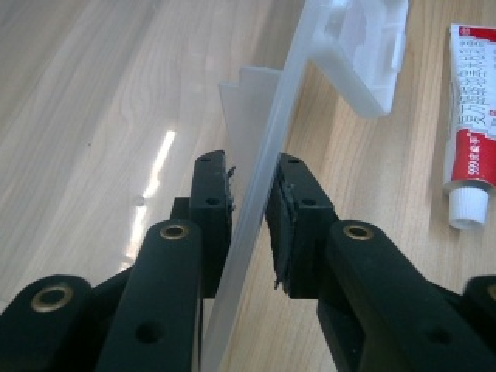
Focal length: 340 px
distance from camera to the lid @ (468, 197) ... 0.152 m
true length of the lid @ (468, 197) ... 0.019 m
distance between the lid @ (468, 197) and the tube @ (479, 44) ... 0.102 m
